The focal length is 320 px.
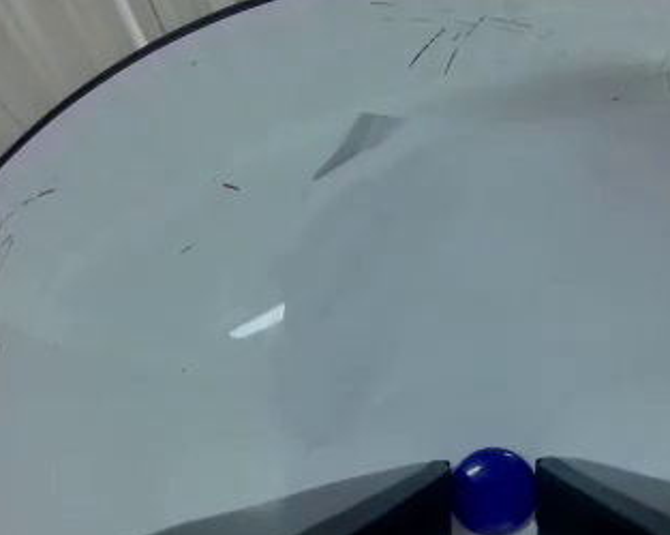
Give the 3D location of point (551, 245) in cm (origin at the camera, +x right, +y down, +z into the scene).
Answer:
(8.8, -1.1, 11.3)

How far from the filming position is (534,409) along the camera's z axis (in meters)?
0.09

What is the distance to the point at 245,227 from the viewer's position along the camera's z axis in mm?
154

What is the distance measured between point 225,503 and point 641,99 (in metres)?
0.31

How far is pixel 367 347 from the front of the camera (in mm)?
117

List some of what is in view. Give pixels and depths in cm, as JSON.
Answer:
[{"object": "blue magnet", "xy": [493, 493], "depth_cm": 8.5}]

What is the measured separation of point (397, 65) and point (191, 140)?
0.414ft

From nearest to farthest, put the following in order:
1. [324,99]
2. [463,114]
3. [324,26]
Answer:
[463,114] → [324,99] → [324,26]

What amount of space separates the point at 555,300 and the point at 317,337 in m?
0.09

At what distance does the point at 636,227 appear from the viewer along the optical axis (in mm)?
105

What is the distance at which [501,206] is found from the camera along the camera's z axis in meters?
0.13

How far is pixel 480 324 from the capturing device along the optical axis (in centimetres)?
10.8

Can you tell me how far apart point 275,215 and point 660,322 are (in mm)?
176

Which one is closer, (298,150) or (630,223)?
(630,223)

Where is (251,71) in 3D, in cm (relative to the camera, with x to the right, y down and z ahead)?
(-6.2, -12.6, 21.1)

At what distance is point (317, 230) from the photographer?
143 mm

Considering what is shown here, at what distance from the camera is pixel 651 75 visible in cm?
14.5

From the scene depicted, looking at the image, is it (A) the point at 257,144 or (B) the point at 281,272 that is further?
(A) the point at 257,144
